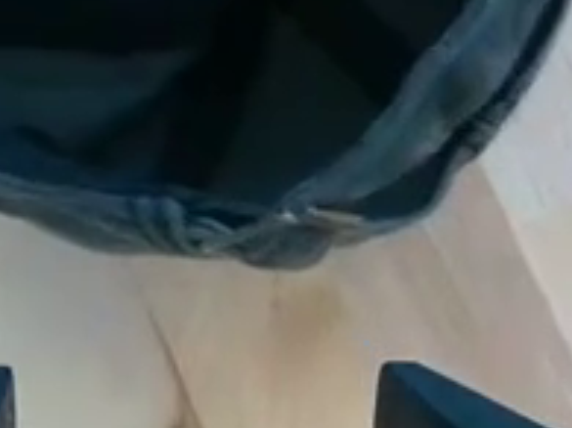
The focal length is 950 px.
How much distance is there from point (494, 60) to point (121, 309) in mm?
130

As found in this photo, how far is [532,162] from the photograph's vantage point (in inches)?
9.35

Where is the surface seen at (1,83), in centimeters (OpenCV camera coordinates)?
(-7.0, -3.2, 23.0)

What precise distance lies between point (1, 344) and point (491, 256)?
0.123m

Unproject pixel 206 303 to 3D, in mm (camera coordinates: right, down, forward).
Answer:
(-20, 22, 237)

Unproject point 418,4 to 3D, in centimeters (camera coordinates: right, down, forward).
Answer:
(2.9, -4.8, 22.8)

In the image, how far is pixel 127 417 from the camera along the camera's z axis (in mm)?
236

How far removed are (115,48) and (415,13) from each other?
71 millimetres

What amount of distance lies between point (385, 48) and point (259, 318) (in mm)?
71

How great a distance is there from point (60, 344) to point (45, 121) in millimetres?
56

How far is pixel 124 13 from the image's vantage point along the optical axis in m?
0.236

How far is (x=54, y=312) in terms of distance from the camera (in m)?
0.237

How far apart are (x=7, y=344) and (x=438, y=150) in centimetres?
13.3

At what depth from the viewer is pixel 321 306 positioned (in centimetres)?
23.7

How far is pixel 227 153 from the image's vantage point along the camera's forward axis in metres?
0.231

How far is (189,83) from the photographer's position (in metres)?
0.235

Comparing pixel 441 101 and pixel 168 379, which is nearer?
pixel 441 101

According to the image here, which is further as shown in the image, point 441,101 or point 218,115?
point 218,115

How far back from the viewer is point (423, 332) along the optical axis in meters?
0.236

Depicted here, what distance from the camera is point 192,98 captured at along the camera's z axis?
235 millimetres
